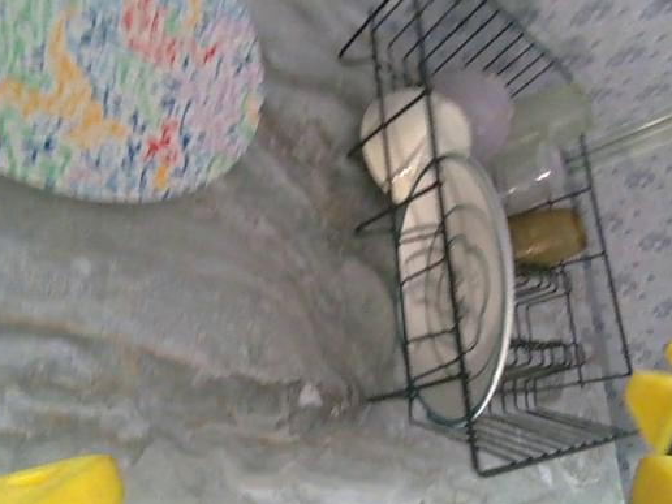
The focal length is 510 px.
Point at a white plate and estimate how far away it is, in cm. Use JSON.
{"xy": [479, 233], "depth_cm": 33.9}
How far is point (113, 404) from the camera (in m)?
0.288
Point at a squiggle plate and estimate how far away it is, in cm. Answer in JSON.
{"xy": [108, 90], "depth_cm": 31.3}
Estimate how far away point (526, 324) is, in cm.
65.5
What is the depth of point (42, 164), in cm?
27.3
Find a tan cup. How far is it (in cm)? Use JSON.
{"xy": [548, 236], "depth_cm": 58.0}
